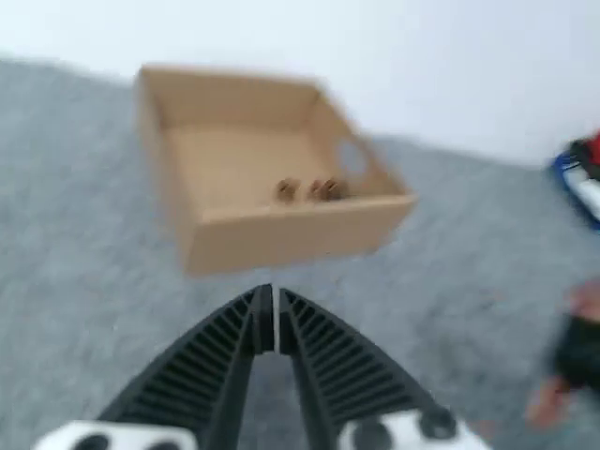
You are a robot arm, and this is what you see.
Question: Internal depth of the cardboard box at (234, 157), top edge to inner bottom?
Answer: 6.2 cm

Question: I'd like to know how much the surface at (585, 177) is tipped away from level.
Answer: 72 degrees

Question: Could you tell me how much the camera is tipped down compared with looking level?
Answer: 41 degrees

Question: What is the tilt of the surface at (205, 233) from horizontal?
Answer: 87 degrees

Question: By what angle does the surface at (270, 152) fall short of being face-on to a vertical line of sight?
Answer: 0 degrees

